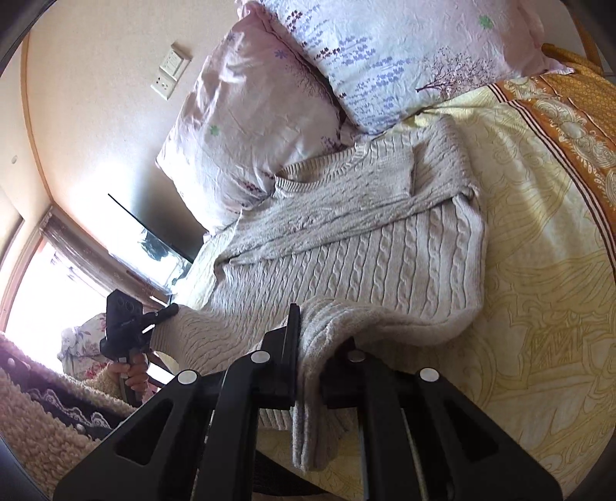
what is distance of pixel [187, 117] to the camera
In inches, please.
Estimated at 17.2 in.
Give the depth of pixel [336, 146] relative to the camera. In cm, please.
About 44.2 cm from the camera.
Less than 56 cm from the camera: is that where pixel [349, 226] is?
yes
